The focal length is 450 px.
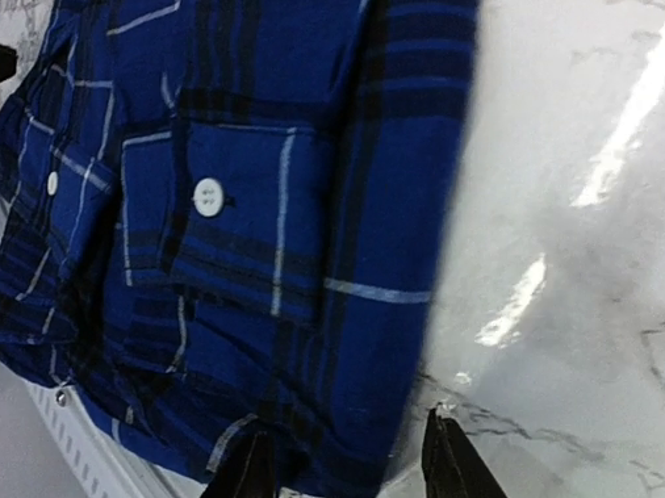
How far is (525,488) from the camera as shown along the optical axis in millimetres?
105

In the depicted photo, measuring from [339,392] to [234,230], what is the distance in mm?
57

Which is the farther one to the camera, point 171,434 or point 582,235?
point 171,434

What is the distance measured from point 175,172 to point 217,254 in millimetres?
36

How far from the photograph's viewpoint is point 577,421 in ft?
0.324

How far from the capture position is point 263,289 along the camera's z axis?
13.2cm

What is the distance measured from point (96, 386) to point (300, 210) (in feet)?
0.442

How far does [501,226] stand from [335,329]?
5.0 centimetres

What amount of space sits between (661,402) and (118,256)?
0.198m

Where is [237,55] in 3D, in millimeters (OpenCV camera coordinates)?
(-30, -60, 130)

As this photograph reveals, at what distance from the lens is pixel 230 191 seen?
5.32 inches

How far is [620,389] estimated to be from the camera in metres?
0.093

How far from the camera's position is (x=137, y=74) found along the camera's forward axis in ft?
0.528

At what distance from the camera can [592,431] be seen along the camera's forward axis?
0.317 feet

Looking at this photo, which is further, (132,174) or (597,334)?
(132,174)

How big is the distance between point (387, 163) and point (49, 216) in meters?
0.195

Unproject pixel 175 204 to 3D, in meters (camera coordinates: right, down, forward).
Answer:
(-0.055, -0.015, 0.151)

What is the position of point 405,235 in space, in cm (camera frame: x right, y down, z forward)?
(1.8, -0.3, 10.8)

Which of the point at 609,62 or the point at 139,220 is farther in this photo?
the point at 139,220

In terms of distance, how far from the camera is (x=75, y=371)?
0.618 ft

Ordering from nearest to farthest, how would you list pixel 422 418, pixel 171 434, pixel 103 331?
pixel 422 418 < pixel 171 434 < pixel 103 331

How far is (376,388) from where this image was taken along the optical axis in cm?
11.0

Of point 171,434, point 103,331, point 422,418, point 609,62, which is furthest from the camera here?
point 103,331
